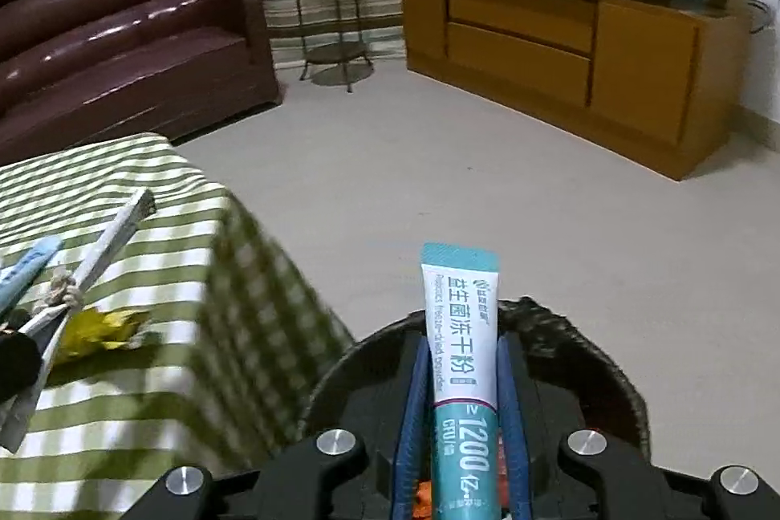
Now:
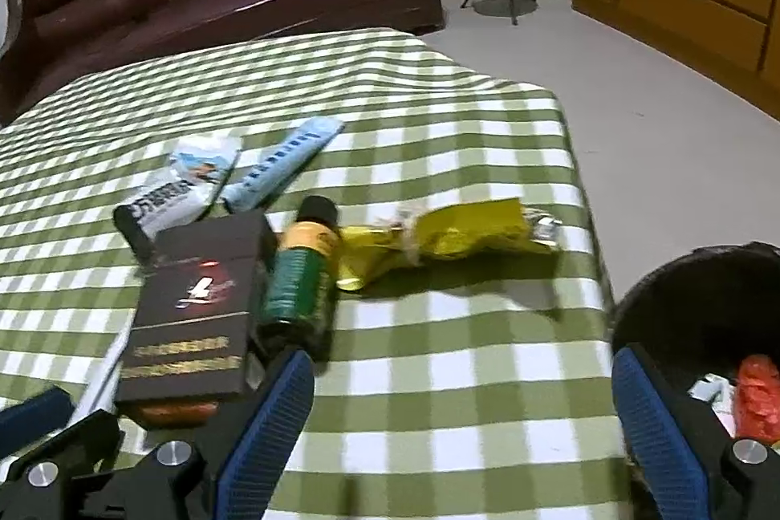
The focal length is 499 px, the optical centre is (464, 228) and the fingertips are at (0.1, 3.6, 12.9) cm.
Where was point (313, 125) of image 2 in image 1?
[43, 244]
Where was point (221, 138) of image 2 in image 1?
out of view
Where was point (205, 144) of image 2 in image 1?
out of view
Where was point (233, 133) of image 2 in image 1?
out of view
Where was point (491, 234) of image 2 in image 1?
[85, 337]
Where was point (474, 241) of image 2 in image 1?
[80, 343]
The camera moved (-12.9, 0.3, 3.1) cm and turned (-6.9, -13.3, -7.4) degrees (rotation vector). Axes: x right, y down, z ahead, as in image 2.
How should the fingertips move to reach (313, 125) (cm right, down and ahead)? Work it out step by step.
Match in image 1: (43, 244)
Lens distortion: too large to triangulate
Depth: about 26.2 cm
Right of the camera: about -8.4 cm
Down from the camera: about -5.7 cm
From the fingertips = (right, down, depth) - fingertips = (-8.4, -5.7, 26.2) - (0.1, 3.6, 12.9) = (-8.5, -9.3, 13.3) cm
Would closing now pinch that exact spot? no
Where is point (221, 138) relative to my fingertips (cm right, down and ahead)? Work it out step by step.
Match in image 1: out of view, so can't triangulate
Depth: about 26.6 cm
Right of the camera: about -14.4 cm
Down from the camera: about -5.3 cm
From the fingertips = (right, down, depth) - fingertips = (-14.4, -5.3, 26.6) - (0.1, 3.6, 12.9) = (-14.5, -8.9, 13.7) cm
Would closing now pinch that exact spot? no
